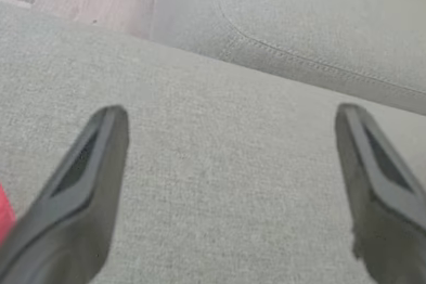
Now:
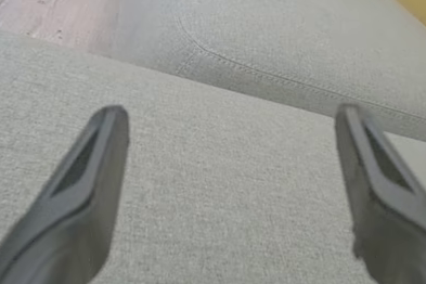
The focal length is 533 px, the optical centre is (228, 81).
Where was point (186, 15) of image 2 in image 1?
[227, 2]
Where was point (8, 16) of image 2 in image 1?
[46, 6]
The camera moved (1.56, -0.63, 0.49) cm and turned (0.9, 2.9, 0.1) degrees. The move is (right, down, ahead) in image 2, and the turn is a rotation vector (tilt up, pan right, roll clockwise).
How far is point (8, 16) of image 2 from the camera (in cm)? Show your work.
In image 1: (46, 6)
Lens distortion: small
Corrected for the turn = (46, 6) rotated by (-0.9, -2.9, -0.1) degrees = (16, 14)
Parallax in x = 16 - 8 = 8 px, too small to triangulate
Estimated depth ≈ 115.5 cm
